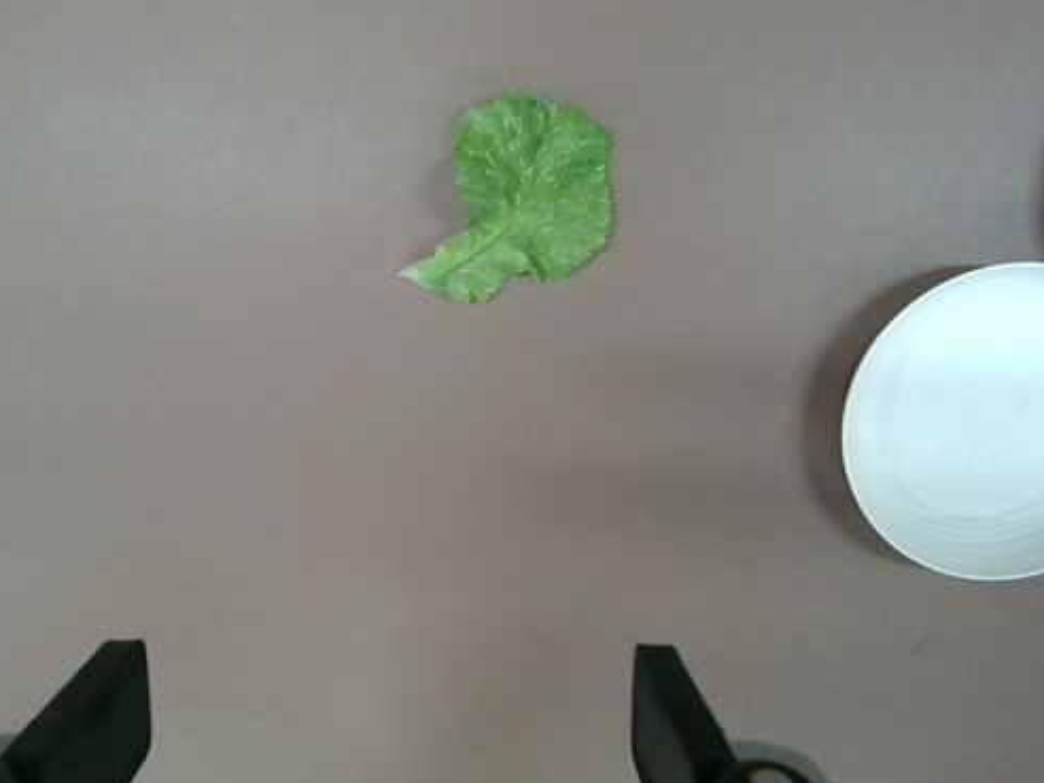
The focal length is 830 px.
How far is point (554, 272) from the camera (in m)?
0.586
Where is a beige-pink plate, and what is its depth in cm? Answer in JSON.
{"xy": [987, 421], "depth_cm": 58.3}
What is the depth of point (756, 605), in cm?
62.3
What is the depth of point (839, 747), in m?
0.639
